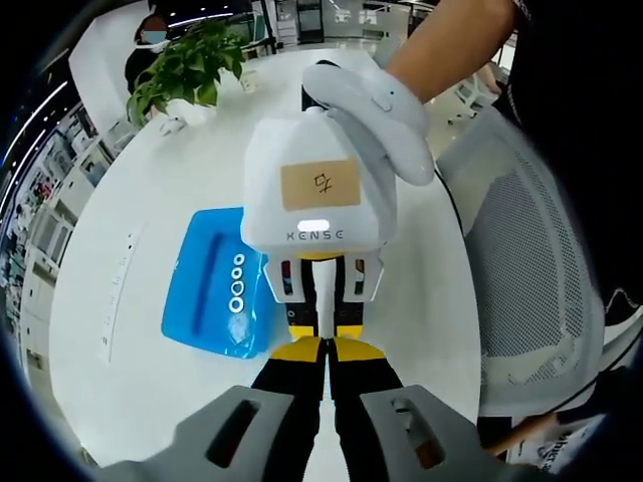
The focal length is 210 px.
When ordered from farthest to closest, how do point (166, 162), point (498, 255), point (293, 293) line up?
point (166, 162), point (498, 255), point (293, 293)

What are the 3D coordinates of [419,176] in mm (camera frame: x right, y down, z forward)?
(34, -24, 70)

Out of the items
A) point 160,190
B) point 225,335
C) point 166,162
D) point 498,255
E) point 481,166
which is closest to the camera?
point 225,335

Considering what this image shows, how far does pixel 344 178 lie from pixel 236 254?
9.54 inches

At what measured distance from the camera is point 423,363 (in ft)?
0.63

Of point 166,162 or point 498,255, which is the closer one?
point 498,255

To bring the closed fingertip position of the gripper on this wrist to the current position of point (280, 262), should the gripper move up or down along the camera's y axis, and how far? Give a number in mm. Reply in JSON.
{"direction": "up", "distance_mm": 44}

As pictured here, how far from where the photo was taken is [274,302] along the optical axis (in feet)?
0.78

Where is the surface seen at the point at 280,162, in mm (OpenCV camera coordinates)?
(-15, -27, 67)

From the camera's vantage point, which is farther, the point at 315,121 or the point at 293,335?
the point at 293,335

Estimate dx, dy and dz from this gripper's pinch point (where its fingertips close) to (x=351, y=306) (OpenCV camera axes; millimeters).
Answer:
(15, -10, 39)

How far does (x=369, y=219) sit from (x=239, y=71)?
67.8 centimetres

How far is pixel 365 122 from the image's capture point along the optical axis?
63mm

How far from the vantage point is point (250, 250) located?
27.1cm

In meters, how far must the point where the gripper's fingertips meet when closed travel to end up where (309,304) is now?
0.04

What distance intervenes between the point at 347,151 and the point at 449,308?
0.784 ft

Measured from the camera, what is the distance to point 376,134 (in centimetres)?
6.5

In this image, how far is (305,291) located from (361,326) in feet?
0.17

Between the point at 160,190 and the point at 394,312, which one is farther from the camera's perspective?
the point at 160,190

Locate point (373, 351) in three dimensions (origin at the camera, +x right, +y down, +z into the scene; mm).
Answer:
(21, 50, 86)

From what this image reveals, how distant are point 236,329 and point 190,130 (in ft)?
2.04

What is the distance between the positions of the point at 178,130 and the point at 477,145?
32.71 inches

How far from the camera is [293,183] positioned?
0.221 feet

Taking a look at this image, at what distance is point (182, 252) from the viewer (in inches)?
8.54

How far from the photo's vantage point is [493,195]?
0.893ft

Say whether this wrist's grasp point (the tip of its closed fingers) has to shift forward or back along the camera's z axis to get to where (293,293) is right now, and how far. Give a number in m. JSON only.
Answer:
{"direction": "forward", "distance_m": 0.038}

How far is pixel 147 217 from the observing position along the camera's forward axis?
0.32m
